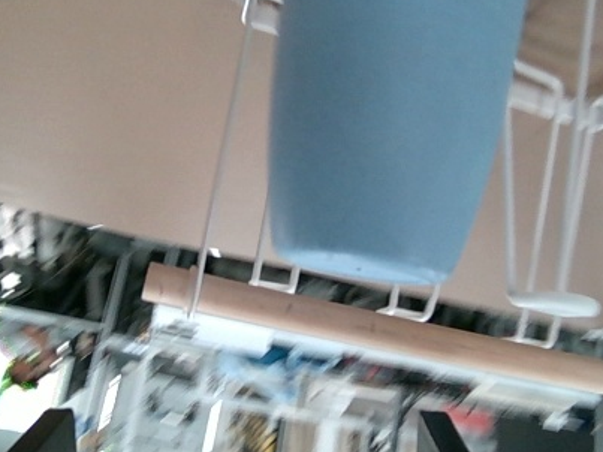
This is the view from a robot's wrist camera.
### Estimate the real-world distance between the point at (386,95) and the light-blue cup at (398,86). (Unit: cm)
0.4 cm

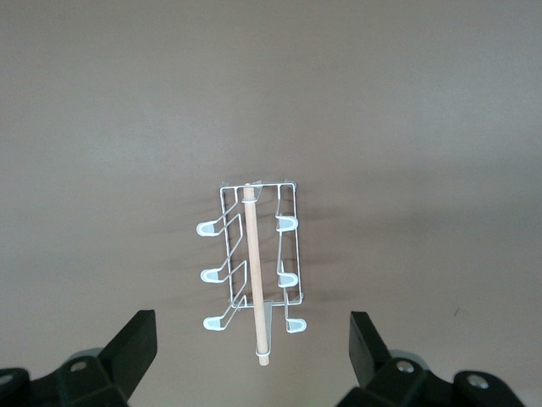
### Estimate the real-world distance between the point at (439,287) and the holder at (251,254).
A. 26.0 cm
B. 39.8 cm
B.

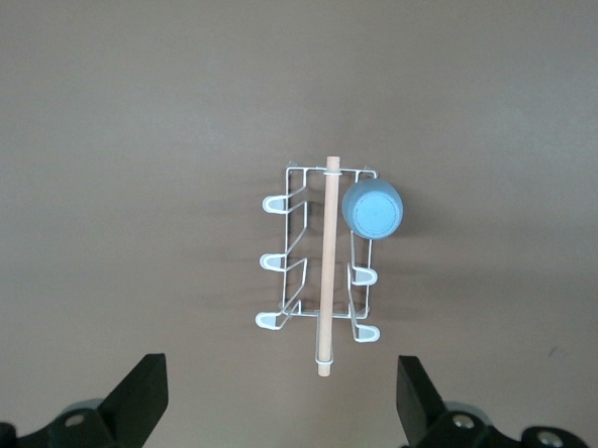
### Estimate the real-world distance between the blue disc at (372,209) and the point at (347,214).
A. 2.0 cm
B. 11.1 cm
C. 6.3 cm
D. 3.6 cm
D.

